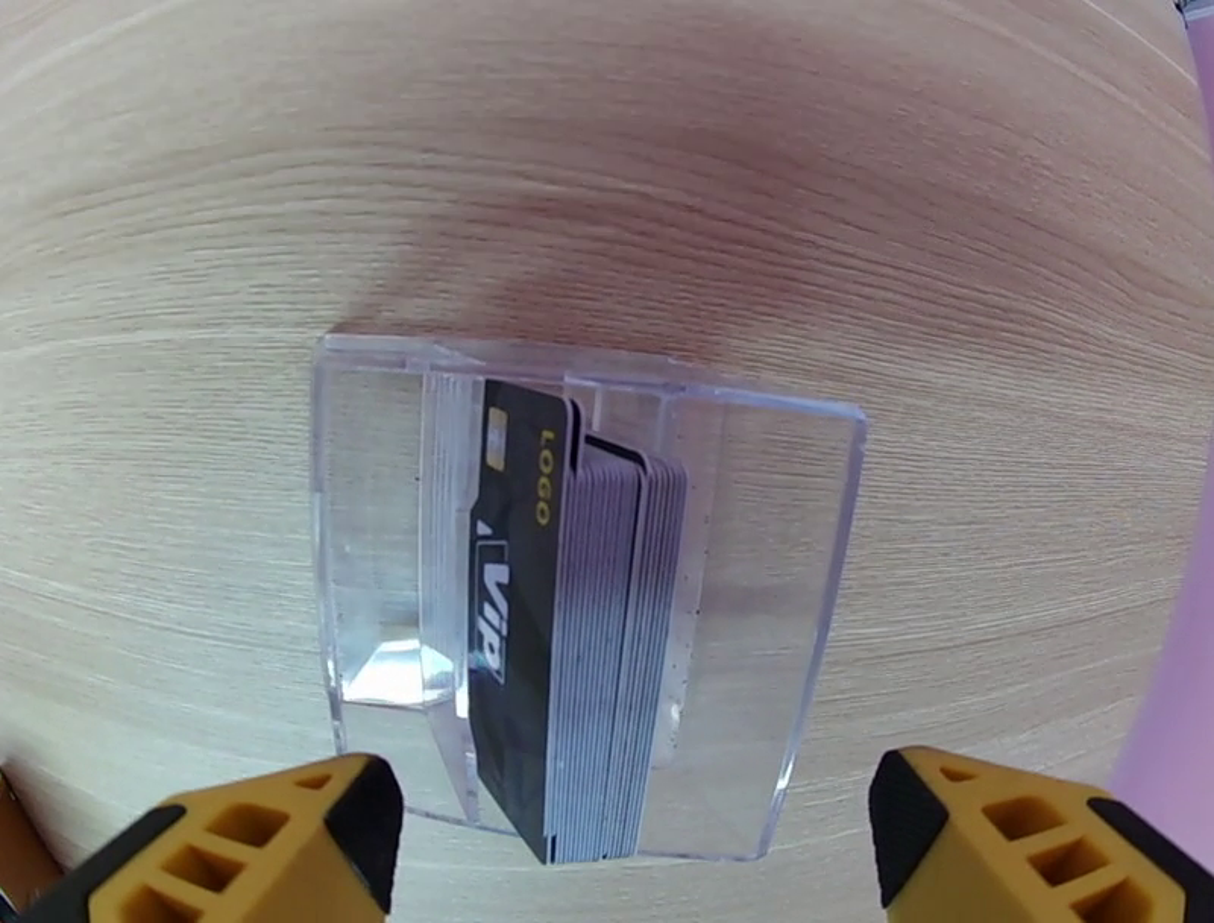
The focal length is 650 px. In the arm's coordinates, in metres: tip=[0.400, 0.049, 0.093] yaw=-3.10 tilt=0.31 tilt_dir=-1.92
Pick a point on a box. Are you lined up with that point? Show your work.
Box: at (773, 456)
Going straight down, the gripper lands at: (632, 725)
Offset right in the picture: about 0.047 m
Offset up in the picture: about 0.038 m
Picture right, in the arm's axes = (cos(yaw), sin(yaw)) = (cos(-3.10), sin(-3.10)) = (-0.999, -0.042)
Picture up, in the arm's axes = (-sin(yaw), cos(yaw)) = (0.042, -0.999)
Move = offset right * picture right + offset up * picture up = 0.047 * (-0.999, -0.042) + 0.038 * (0.042, -0.999) = (-0.045, -0.040) m
Target = tip + move = (0.400, 0.049) + (-0.045, -0.040) = (0.355, 0.009) m
Distance to move = sqrt((-0.045)^2 + (-0.040)^2) = 0.060 m
Lined up (within 0.02 m)? 0.060 >= 0.02, so no
